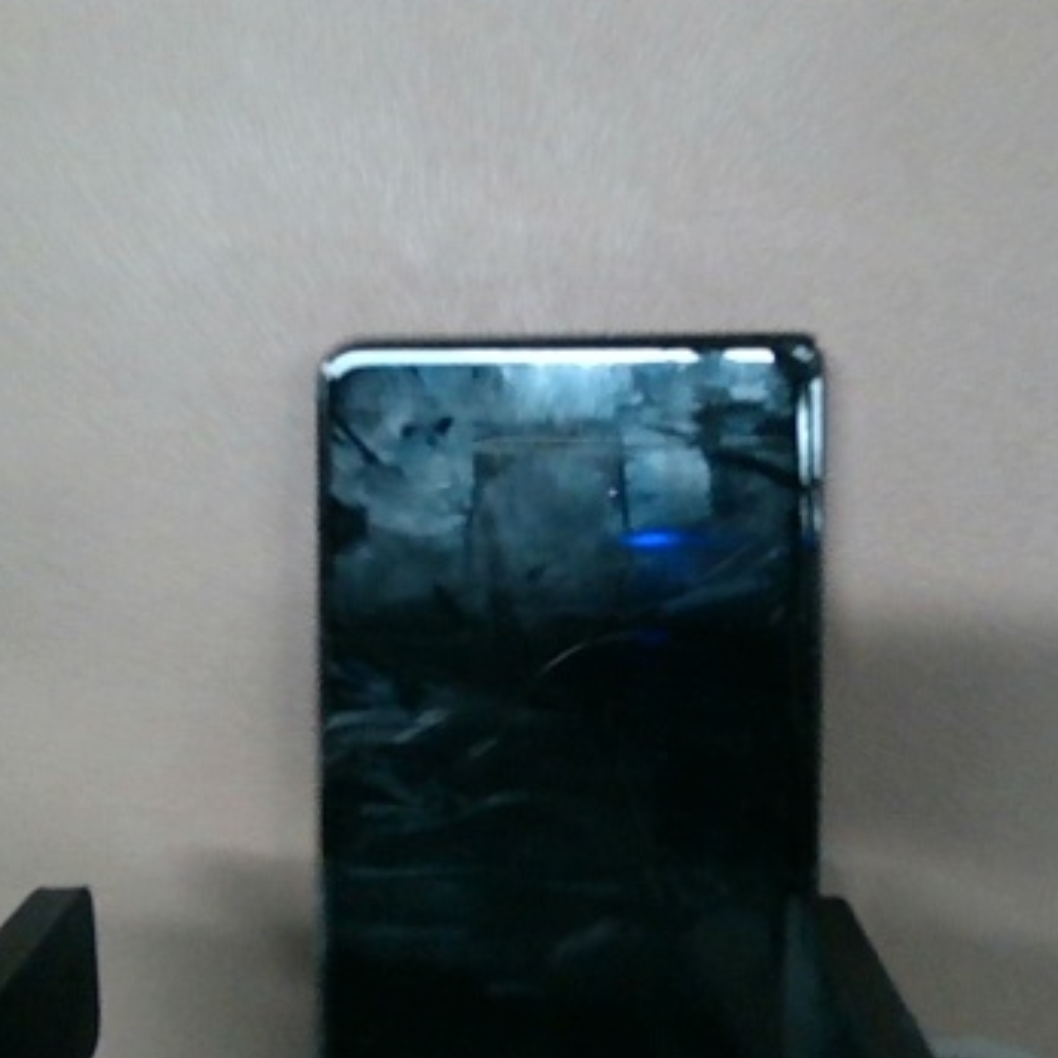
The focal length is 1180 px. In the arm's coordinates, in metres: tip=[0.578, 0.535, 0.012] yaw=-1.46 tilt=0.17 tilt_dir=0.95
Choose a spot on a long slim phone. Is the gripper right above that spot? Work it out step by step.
Long slim phone: at (568, 769)
Spot straight below the gripper: (461, 905)
Gap right in the picture ~ 0.015 m
Gap up in the picture ~ 0.020 m
Picture right, in the arm's axes = (cos(yaw), sin(yaw)) = (cos(-1.46), sin(-1.46)) = (0.111, -0.994)
Picture up, in the arm's axes = (-sin(yaw), cos(yaw)) = (0.994, 0.111)
Move = gap right * picture right + gap up * picture up = 0.015 * (0.111, -0.994) + 0.020 * (0.994, 0.111) = (0.022, -0.013) m
Target = tip + move = (0.578, 0.535) + (0.022, -0.013) = (0.600, 0.522) m
Distance to move = sqrt(0.022**2 + (-0.013)**2) = 0.026 m
Lined up (within 0.02 m)? 0.026 >= 0.02, so no
